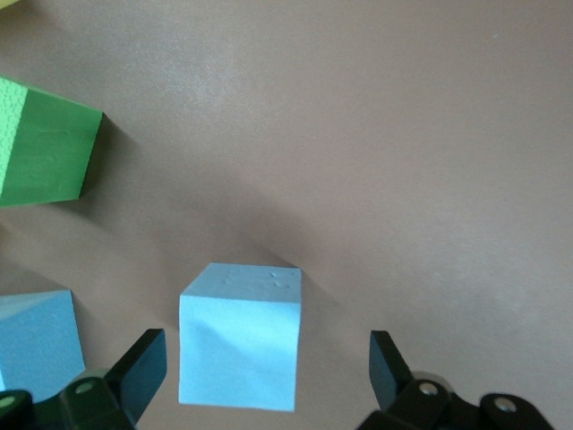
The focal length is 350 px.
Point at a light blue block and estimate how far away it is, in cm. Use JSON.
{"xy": [239, 311], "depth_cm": 17.0}
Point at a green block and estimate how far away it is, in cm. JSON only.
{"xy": [48, 132], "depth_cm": 18.2}
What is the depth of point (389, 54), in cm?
20.8
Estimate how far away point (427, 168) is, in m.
0.216
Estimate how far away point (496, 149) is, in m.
0.213
